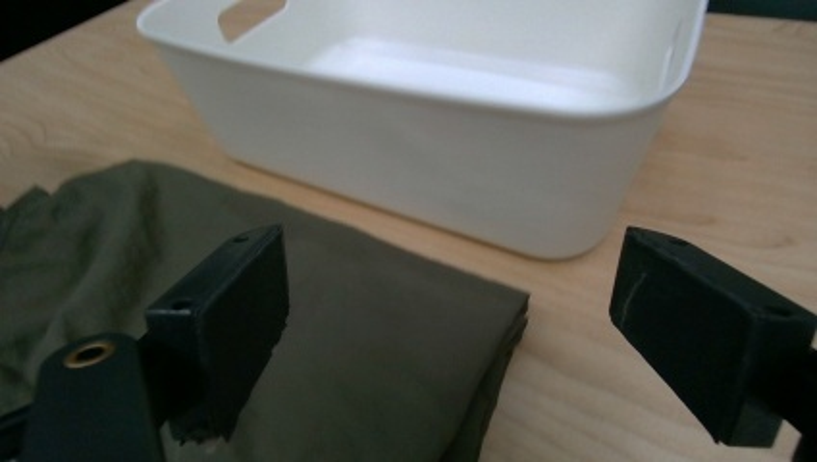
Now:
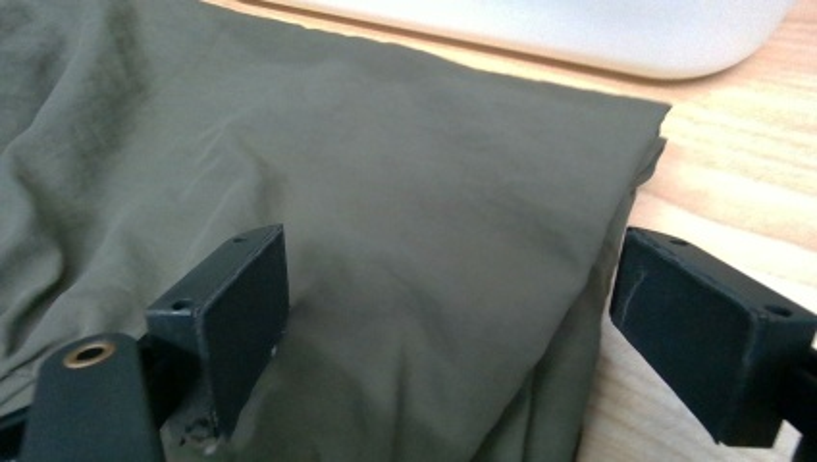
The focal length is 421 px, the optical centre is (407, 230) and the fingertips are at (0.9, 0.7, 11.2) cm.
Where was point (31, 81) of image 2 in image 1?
[75, 251]
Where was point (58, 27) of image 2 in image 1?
[100, 206]
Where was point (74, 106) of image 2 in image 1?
[105, 272]
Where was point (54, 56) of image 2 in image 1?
[95, 229]
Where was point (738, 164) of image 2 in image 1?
[585, 328]
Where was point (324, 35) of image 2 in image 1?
[299, 214]
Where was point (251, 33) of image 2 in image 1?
[244, 207]
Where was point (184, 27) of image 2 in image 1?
[193, 202]
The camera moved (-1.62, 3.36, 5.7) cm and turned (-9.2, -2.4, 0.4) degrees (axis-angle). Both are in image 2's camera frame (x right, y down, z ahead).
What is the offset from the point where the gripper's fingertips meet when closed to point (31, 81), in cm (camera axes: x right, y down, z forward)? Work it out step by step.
Match in image 1: (75, 251)
Lens distortion: small
Corrected for the turn = (75, 251) rotated by (9.2, 2.4, -0.4) degrees = (101, 186)
Disparity in y = 186 - 81 = 105 px
Pixels from centre = 186 - 230 = -44 px
Depth = (focal length × move down - pixels from centre × move ahead) / disparity = (421 × 3.36 - (-44) × 5.7) / 105 = (1414.56 - (-250.8)) / 105 = 1665.36 / 105 = 15.9 cm
Right of the camera ≈ -14.4 cm
Down from the camera ≈ -5.7 cm
Offset = (right, down, depth) - fingertips = (-14.4, -5.7, 15.9) - (0.9, 0.7, 11.2) = (-15.3, -6.4, 4.7) cm
Between the fingers? no
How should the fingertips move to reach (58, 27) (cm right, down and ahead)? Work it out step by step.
Match in image 1: (100, 206)
Lens distortion: small
Corrected for the turn = (100, 206) rotated by (9.2, 2.4, -0.4) degrees = (120, 141)
Disparity in y = 141 - 27 = 114 px
Pixels from centre = 141 - 230 = -89 px
Depth = (focal length × move down - pixels from centre × move ahead) / disparity = (421 × 3.36 - (-89) × 5.7) / 114 = (1414.56 - (-507.3)) / 114 = 1921.86 / 114 = 16.9 cm
Right of the camera ≈ -14.2 cm
Down from the camera ≈ -8.2 cm
Offset = (right, down, depth) - fingertips = (-14.2, -8.2, 16.9) - (0.9, 0.7, 11.2) = (-15.1, -8.9, 5.7) cm
Between the fingers? no
